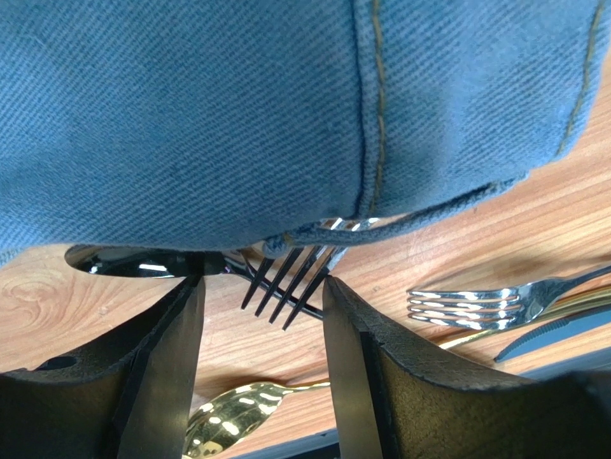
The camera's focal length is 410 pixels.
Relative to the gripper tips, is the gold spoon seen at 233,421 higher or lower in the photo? Lower
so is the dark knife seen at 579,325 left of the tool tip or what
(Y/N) N
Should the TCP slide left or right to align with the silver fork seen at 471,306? Right
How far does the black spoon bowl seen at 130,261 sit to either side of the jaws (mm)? Left by 44mm
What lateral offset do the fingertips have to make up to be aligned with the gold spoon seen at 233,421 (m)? Left by 0.014m
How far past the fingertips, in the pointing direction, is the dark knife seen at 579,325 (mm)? 7mm
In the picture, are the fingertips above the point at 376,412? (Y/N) Y
